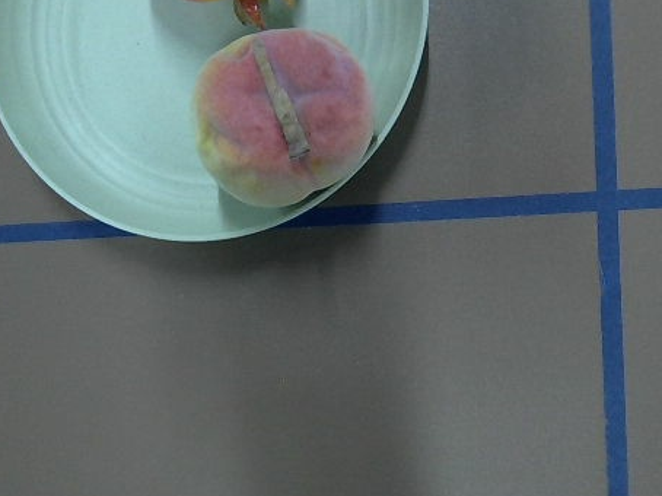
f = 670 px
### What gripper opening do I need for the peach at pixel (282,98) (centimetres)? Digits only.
7.4

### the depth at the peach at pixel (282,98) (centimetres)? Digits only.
27.8

